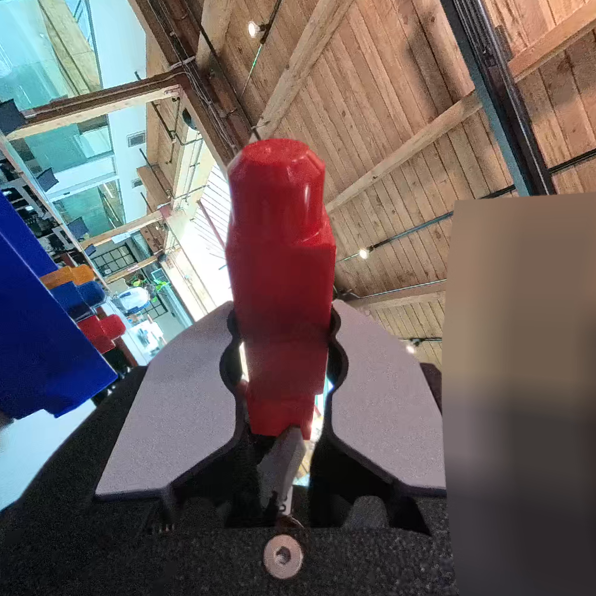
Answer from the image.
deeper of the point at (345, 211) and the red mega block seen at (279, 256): point at (345, 211)
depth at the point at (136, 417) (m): 0.07
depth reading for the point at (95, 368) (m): 0.33
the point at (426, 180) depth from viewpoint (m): 3.02
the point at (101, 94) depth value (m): 4.12
